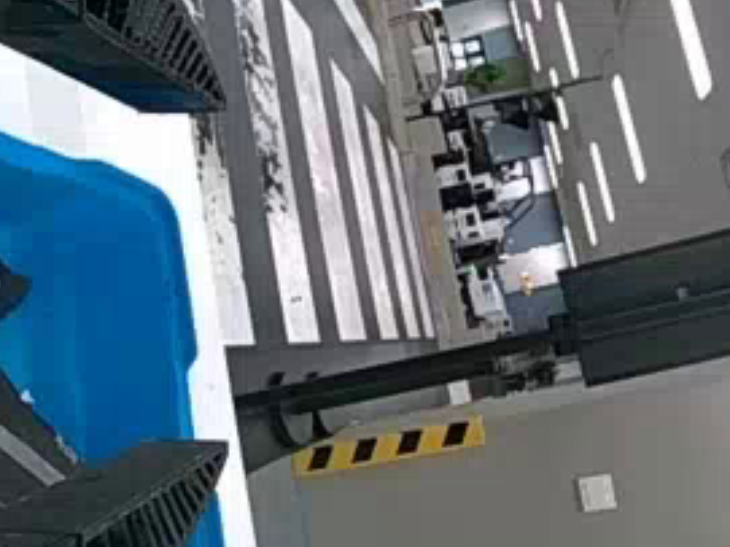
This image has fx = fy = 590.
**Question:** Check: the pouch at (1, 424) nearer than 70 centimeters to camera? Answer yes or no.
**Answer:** Yes

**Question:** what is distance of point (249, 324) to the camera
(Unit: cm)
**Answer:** Roughly 238.5 centimeters

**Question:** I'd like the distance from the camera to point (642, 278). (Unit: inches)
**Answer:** Roughly 60.1 inches

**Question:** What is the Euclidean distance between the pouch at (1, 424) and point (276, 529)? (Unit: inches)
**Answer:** Roughly 82.4 inches

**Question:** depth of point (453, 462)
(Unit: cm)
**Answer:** Roughly 227.5 centimeters

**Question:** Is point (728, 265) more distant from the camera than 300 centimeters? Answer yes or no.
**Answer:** No

